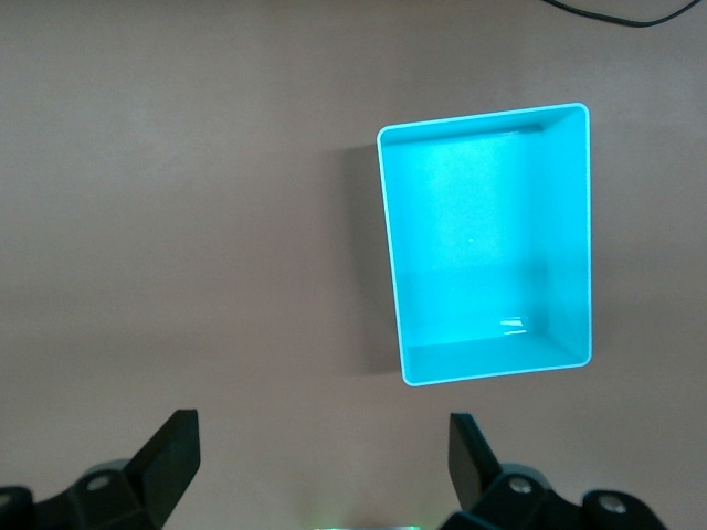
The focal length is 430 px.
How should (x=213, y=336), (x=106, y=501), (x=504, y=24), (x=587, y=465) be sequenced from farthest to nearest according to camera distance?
(x=587, y=465) > (x=213, y=336) > (x=504, y=24) > (x=106, y=501)

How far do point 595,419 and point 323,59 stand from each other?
0.67 m

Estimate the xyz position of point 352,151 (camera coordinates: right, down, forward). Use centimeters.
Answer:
(-0.4, -15.8, 58.6)

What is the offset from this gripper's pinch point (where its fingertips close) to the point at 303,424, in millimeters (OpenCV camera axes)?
(-72, 188, 504)

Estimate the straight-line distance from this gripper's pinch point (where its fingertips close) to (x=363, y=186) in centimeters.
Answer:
46.5

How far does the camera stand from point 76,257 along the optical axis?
2.020 feet

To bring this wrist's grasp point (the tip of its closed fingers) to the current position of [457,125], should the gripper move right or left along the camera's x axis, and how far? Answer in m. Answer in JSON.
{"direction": "right", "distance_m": 0.133}

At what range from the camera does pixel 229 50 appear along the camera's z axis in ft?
1.84

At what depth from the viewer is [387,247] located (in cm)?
61.2

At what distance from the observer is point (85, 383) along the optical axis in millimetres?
655

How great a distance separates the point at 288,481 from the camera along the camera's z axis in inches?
27.10

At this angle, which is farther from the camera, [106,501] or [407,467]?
[407,467]

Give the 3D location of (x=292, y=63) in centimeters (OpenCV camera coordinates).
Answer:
(-8.5, -26.9, 56.3)

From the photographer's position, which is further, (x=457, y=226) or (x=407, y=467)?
(x=407, y=467)

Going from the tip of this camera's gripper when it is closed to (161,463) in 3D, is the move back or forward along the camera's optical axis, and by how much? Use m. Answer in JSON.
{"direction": "back", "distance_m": 0.043}

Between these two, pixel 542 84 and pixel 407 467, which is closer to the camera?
pixel 542 84

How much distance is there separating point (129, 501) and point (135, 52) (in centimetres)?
62.0

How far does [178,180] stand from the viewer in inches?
23.38

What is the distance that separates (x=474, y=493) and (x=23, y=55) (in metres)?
0.73

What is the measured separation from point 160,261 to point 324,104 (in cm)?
32.2

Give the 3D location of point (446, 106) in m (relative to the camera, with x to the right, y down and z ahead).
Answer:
(0.122, -0.216, 0.573)

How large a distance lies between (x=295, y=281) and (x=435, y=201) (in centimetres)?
23.0

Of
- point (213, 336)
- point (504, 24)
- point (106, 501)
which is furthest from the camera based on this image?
point (213, 336)

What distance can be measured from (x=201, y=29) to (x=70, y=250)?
36.2 cm

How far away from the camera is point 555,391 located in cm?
65.5

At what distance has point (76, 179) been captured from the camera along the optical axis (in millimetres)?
594

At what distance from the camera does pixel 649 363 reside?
2.119ft
